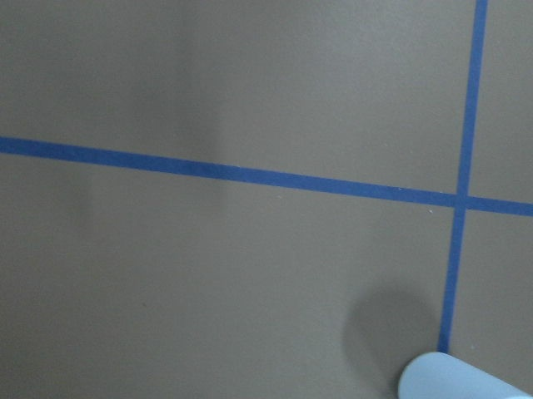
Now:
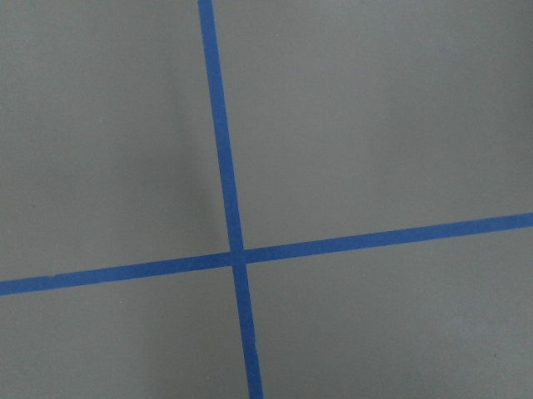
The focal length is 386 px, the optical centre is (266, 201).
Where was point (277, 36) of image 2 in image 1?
out of view
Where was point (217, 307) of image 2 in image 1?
out of view
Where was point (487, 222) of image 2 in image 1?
[166, 163]
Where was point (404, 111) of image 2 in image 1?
[101, 18]
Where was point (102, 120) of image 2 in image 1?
out of view
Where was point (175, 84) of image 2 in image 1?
out of view
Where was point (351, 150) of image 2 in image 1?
[29, 42]
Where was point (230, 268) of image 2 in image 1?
out of view
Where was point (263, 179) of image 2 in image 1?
out of view
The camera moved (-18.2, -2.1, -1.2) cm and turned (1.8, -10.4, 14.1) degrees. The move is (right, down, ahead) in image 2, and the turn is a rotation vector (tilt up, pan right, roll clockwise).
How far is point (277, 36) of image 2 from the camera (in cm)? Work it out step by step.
Match in image 1: out of view, so can't triangulate
Depth ≈ 27.6 cm
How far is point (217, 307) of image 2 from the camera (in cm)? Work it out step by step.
Match in image 1: out of view, so can't triangulate
Depth ≈ 27.9 cm
